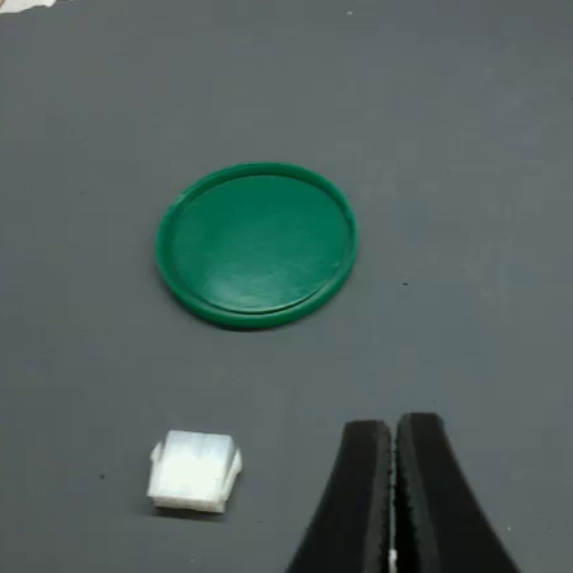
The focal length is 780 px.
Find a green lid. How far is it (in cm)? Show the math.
Location: (256, 244)
Endpoints: (155, 245), (356, 245)
Size in pixels = 356 - 155 = 201 px
Actual size ~ 8.5 cm
Distance from the camera = focal length * actual size / size in pixels = 780 * 8.5 / 201 = 33.0 cm
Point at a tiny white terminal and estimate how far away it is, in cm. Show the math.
Location: (195, 470)
Endpoints: (151, 467), (236, 476)
Size in pixels = sqrt((236 - 151)**2 + (476 - 467)**2) = 85 px
Actual size ~ 2.9 cm
Distance from the camera = focal length * actual size / size in pixels = 780 * 2.9 / 85 = 26.6 cm
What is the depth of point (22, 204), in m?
0.360
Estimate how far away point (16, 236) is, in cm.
34.8
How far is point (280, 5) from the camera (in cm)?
44.9
